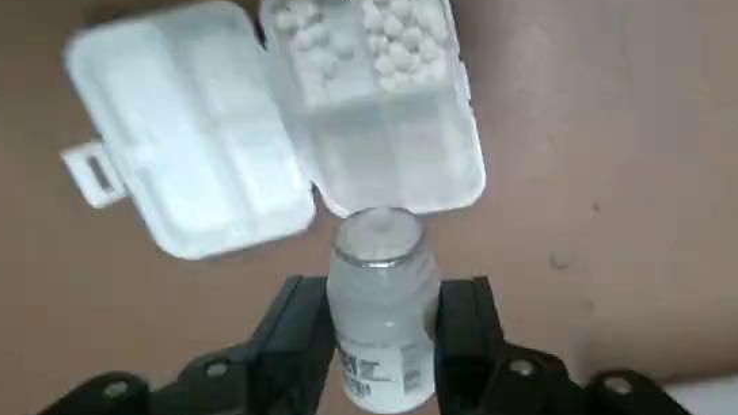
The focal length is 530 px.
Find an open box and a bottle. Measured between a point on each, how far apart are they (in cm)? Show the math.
Open box: at (390, 118), depth ≈ 22.0 cm
Bottle: at (376, 284), depth ≈ 12.1 cm
Offset across the image ≈ 4.2 cm
Depth offset = 22.0 − 12.1 = 9.9 cm
Distance = √(offset across the image² + depth offset²) = √(4.2² + 9.9²) = 10.8 cm
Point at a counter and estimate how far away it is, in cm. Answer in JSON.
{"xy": [634, 11], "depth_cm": 21.9}
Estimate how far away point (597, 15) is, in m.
0.220
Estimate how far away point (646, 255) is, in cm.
26.9
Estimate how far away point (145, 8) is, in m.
0.221
